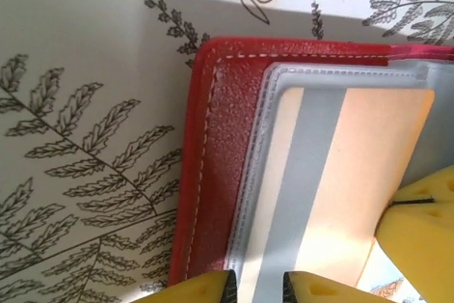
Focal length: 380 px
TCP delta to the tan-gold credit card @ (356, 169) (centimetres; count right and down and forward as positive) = [+2.7, -2.0, +2.4]
